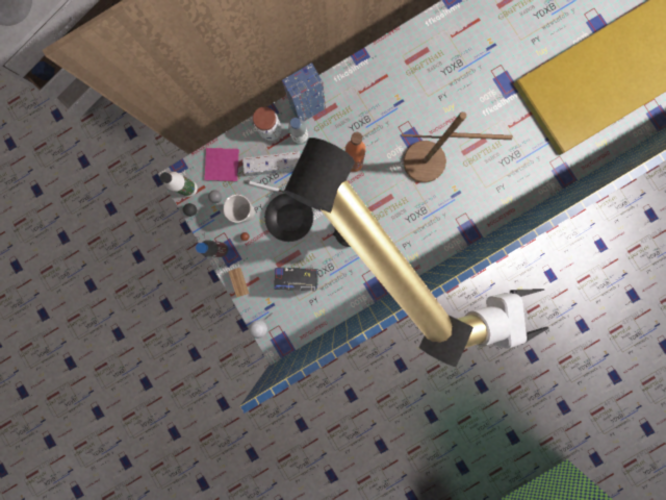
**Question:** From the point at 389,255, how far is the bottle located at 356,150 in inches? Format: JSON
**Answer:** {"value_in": 20}

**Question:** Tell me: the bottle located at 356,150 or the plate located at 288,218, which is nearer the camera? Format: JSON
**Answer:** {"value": "bottle"}

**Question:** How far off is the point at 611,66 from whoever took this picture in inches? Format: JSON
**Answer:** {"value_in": 42}

